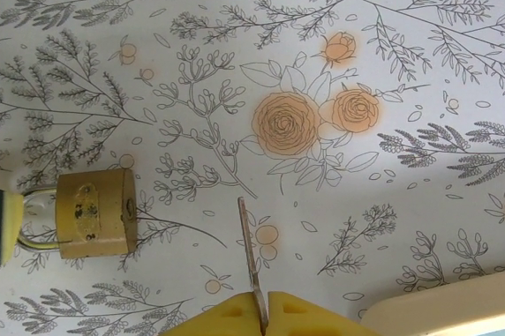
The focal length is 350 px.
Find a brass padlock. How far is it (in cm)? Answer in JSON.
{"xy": [94, 202], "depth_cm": 18.7}
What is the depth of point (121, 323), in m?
0.197
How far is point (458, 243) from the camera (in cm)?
19.1
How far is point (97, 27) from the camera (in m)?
0.215
